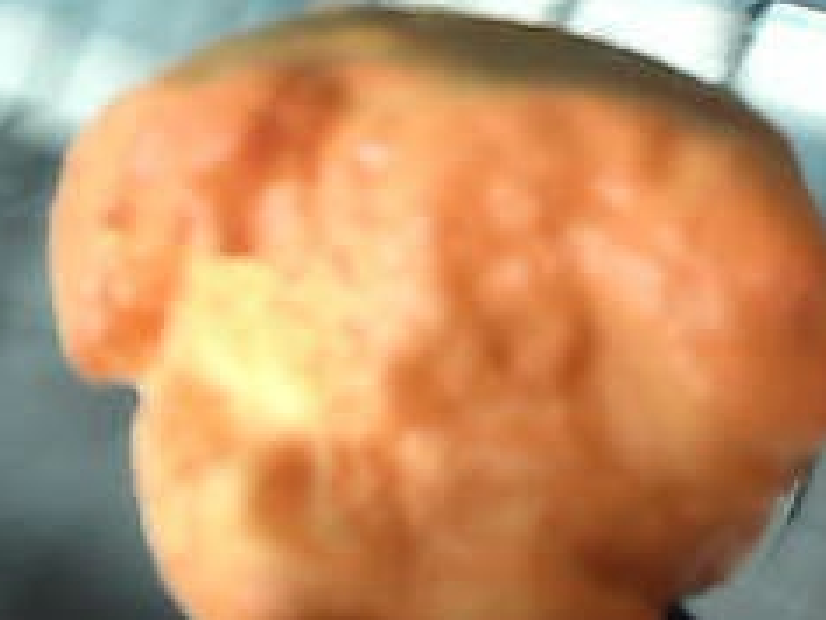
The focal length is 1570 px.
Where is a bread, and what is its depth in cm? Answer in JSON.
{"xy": [474, 310], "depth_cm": 8.1}
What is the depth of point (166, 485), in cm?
8.6
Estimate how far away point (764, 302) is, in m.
0.082
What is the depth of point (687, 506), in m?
0.084
